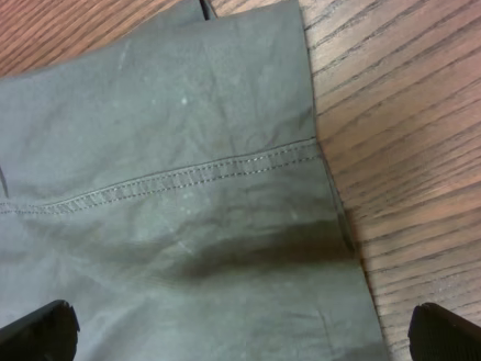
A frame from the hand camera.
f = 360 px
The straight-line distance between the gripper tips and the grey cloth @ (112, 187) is 14.6cm.
